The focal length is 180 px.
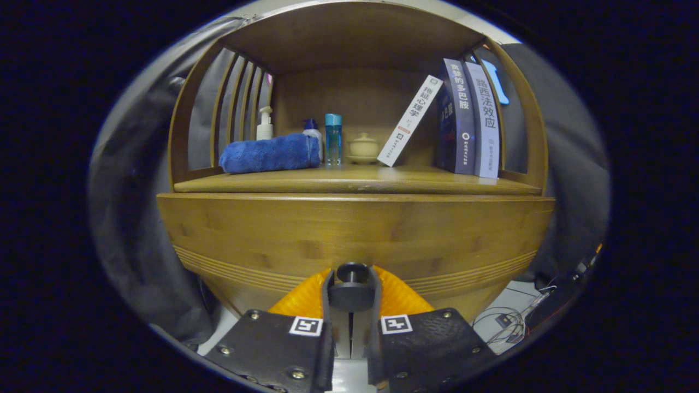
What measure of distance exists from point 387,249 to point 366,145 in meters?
0.304

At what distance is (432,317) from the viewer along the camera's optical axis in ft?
0.197

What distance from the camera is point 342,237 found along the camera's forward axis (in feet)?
0.462

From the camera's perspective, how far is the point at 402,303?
85 mm

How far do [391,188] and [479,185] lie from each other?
0.100 metres

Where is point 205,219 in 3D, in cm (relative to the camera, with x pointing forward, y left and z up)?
(14.1, 15.9, -1.9)

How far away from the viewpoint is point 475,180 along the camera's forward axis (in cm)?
18.1

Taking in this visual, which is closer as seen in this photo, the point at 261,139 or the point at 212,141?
the point at 212,141

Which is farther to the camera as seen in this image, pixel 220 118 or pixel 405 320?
pixel 220 118

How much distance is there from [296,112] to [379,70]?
306mm

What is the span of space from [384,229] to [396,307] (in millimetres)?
72

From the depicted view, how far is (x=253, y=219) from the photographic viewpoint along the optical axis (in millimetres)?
140

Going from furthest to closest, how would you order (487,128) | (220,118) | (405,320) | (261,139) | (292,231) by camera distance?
1. (261,139)
2. (220,118)
3. (487,128)
4. (292,231)
5. (405,320)

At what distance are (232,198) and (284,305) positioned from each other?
11.5 centimetres

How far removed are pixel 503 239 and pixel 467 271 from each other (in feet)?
0.194

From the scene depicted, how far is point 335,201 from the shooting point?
134 millimetres

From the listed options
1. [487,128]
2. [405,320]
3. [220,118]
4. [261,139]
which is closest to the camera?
[405,320]

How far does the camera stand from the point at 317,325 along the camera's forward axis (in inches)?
2.43

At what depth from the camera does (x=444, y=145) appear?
32.3 cm

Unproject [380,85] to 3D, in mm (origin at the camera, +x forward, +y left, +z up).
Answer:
(424, -80, 410)

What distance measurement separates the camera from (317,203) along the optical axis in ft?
0.443

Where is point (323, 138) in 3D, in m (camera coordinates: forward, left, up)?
(0.475, 0.089, 0.213)

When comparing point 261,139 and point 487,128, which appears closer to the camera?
point 487,128
